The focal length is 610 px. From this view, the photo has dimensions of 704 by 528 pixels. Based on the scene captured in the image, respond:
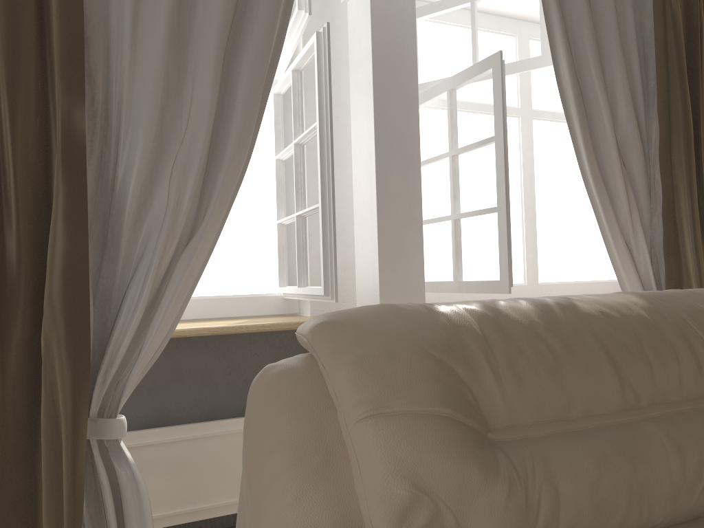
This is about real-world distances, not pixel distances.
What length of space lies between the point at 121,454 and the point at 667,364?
1324 millimetres

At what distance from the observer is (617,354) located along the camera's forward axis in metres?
1.27

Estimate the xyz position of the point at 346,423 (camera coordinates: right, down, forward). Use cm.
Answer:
(-1, 27, 103)

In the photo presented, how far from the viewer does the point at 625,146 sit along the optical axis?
2.37 metres

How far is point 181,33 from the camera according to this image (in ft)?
5.47

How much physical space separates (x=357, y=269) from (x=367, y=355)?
136cm

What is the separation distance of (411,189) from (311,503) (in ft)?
5.06

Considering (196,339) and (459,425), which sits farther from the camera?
(196,339)

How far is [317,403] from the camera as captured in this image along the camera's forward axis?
3.71 feet

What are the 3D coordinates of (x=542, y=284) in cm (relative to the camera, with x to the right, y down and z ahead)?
(101, 11, 323)

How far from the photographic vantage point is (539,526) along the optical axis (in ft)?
3.29

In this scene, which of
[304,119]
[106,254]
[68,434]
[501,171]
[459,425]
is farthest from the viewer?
[304,119]

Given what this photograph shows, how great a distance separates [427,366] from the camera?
1.08 meters

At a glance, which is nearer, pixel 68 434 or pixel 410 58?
pixel 68 434

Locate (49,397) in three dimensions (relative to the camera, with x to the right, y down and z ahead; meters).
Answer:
(-0.72, 0.32, 1.45)

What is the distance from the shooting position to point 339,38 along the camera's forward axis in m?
2.65

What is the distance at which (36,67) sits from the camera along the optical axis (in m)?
1.47

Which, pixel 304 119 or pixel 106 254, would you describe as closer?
pixel 106 254

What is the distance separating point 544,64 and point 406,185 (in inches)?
32.2

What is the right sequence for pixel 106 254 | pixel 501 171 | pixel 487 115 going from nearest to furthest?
pixel 106 254, pixel 501 171, pixel 487 115

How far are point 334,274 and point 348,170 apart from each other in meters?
0.81

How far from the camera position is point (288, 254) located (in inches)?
104

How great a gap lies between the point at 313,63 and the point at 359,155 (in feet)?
1.63
